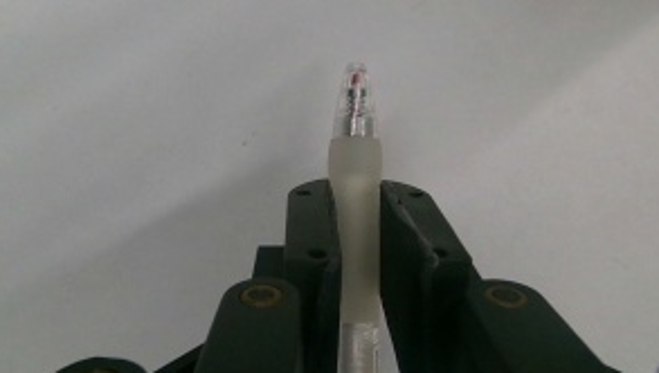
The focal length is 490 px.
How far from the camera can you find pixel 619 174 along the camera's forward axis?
15.1 centimetres

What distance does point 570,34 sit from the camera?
0.15 meters

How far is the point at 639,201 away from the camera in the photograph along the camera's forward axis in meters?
0.15

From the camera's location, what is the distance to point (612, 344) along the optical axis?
14.5 cm

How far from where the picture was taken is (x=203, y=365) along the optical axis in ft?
0.19

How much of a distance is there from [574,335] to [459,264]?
0.02m

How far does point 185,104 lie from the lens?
5.14 inches

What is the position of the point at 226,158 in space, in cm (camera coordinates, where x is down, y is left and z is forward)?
(-0.7, 2.8, 13.1)

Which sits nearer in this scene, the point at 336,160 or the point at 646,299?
the point at 336,160

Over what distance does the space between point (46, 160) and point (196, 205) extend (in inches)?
1.53

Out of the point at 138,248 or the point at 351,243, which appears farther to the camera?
the point at 138,248

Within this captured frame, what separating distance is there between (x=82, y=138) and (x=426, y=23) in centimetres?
10.0

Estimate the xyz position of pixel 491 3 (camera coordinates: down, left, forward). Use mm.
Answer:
(-54, -48, 149)

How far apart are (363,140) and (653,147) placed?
0.11 m

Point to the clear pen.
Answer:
(356, 228)

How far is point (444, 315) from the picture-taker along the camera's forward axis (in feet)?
0.25

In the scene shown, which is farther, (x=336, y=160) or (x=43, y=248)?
(x=43, y=248)

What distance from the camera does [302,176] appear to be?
0.439ft
